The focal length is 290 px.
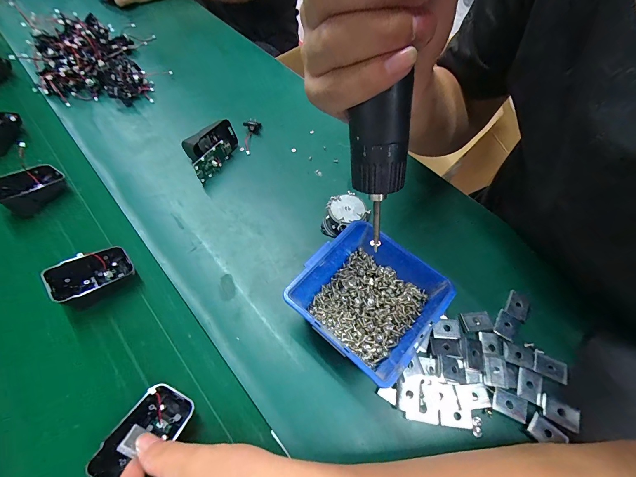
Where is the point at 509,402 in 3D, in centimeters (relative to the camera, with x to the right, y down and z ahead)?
(17.1, 14.6, 26.3)

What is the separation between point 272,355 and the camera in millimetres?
286

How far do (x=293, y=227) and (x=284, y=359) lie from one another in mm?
151

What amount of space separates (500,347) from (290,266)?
0.225 metres

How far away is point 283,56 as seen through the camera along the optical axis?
2.527 ft

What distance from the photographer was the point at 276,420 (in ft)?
0.842

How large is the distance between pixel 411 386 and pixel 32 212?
1.558 ft

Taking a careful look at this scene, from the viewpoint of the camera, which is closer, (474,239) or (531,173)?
(531,173)

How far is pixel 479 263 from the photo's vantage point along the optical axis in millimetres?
342

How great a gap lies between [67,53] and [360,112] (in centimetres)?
54.0

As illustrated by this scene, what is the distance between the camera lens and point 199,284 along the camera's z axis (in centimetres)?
31.5

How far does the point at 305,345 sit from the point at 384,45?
257 millimetres

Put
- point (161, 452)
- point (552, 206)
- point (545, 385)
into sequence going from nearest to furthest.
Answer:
point (161, 452), point (552, 206), point (545, 385)

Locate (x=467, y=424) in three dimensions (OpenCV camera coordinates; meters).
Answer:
(0.129, 0.160, 0.253)

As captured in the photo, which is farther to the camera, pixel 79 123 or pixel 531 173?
pixel 79 123

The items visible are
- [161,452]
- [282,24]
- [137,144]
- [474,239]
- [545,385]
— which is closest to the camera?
[161,452]

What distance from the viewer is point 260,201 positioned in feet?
1.241

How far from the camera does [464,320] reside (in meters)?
0.301

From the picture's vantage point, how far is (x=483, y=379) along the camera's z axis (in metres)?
0.269

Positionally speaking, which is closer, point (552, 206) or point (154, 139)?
point (552, 206)

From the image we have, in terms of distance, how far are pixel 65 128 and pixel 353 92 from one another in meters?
0.479

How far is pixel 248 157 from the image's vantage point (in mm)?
414

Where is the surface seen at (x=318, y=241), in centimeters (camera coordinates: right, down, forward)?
(0.1, 0.4, 35.1)
